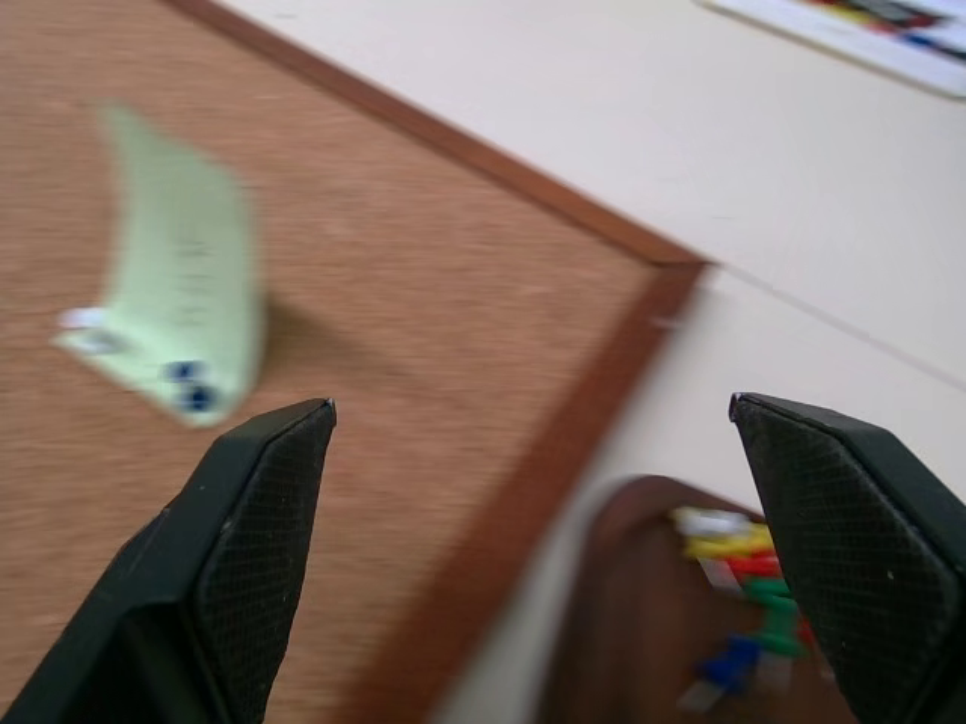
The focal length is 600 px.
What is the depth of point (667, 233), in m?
0.245
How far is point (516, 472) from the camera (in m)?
0.156
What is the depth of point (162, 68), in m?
0.244
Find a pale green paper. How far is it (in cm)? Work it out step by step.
Pixel: (183, 300)
Endpoints: (149, 397), (197, 152)
Size in the image = sqrt((197 - 149)**2 + (397 - 152)**2) = 250 px
Real size ~ 6.4 cm
Depth = focal length * real size / size in the image = 600 * 6.4 / 250 = 15.4 cm
